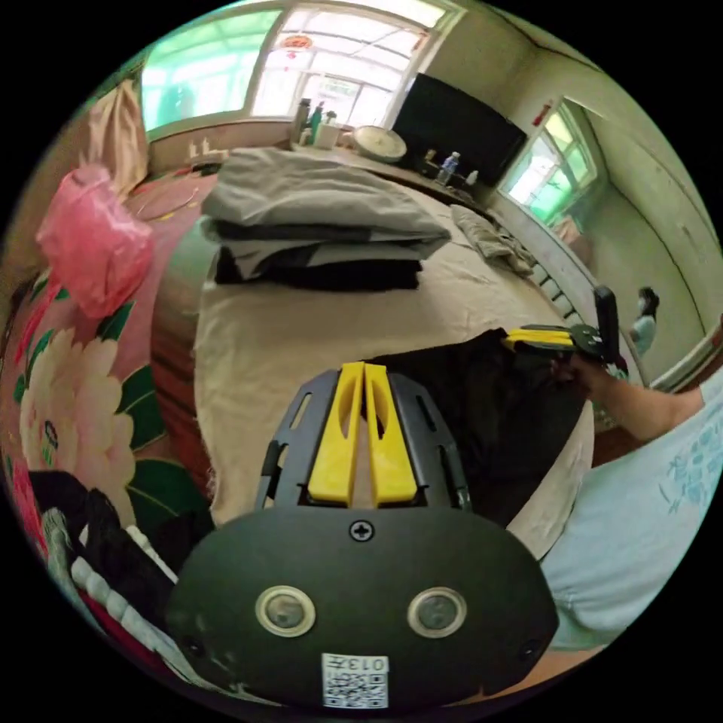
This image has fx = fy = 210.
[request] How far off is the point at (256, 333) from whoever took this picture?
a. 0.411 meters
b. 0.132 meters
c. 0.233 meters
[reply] c. 0.233 meters
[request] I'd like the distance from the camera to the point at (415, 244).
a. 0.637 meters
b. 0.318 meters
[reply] b. 0.318 meters
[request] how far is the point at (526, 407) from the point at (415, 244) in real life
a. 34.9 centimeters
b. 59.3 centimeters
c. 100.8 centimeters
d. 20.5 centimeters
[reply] a. 34.9 centimeters
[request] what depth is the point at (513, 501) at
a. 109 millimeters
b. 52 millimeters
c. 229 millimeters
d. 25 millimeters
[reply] c. 229 millimeters
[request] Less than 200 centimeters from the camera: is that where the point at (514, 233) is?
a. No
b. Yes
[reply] b. Yes
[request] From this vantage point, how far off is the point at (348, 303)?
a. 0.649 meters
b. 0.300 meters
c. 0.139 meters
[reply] b. 0.300 meters
